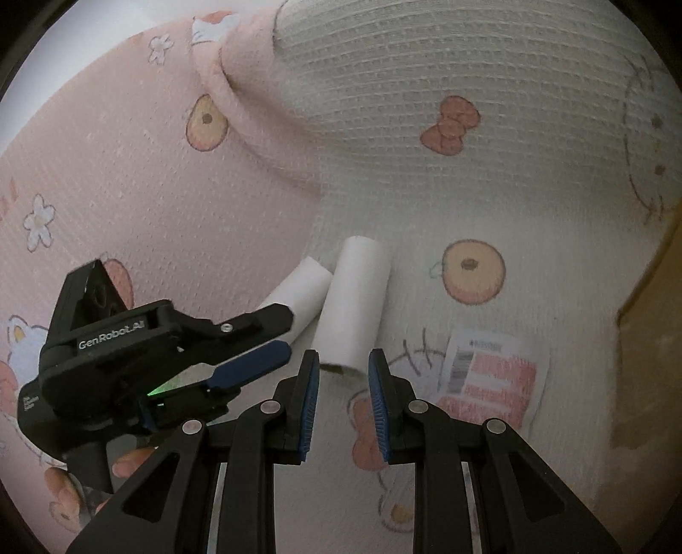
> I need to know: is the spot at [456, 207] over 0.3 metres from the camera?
No.
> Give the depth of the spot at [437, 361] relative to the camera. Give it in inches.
6 inches.
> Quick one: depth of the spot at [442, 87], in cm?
11 centimetres.
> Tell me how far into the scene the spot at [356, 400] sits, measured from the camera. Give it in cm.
17 centimetres.
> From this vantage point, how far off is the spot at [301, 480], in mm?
145 millimetres.
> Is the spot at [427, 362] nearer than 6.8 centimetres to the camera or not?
No.
